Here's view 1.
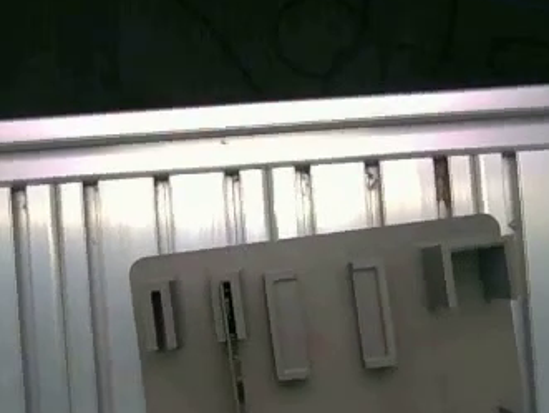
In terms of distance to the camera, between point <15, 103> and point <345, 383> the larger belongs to point <15, 103>.
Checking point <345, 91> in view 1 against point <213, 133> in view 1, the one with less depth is point <213, 133> in view 1.
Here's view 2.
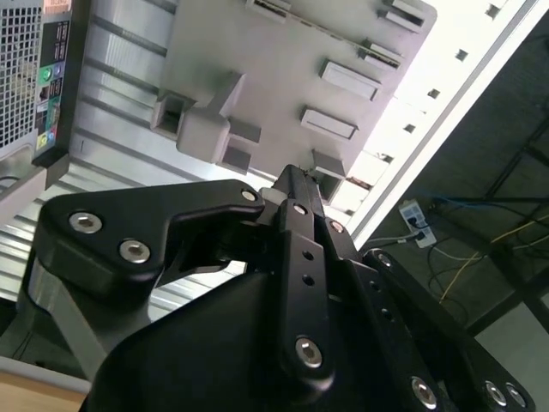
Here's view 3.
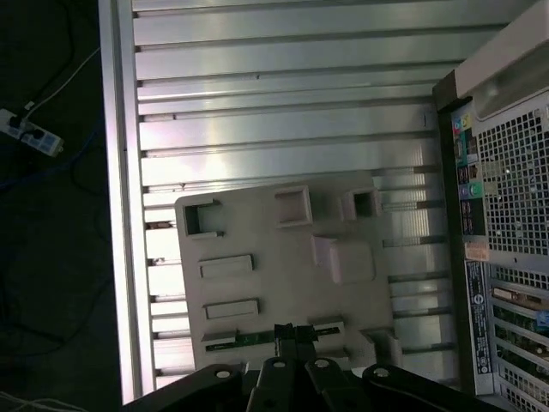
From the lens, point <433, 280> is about 37.5 cm away.
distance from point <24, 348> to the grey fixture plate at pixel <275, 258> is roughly 126.0 cm
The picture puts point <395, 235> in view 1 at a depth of 36.6 cm.
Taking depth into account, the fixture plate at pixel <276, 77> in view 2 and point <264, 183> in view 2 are 12.2 cm apart.
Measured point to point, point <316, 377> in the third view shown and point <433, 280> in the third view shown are 31.4 cm apart.
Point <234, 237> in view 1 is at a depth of 37.3 cm.
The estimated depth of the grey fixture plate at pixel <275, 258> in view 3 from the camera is 36.5 cm.
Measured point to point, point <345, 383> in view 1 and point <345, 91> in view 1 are 94.2 cm apart.
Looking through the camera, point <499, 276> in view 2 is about 152.7 cm away.
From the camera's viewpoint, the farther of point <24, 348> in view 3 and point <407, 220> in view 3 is point <24, 348> in view 3.
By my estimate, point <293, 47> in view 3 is 38.2 cm from the camera.
